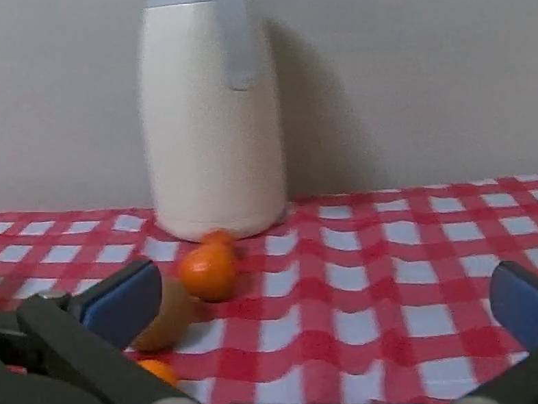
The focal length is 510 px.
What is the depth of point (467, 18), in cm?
55.0
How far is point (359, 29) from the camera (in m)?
0.546
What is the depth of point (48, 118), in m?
0.547
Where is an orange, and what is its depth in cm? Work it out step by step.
Location: (205, 271)
Opposite edges: (177, 272), (235, 272)
Size in the image = 235 - 177 = 58 px
Physical size ≈ 4.2 cm
Depth = focal length × physical size / size in the image = 510 × 4.2 / 58 = 36.9 cm
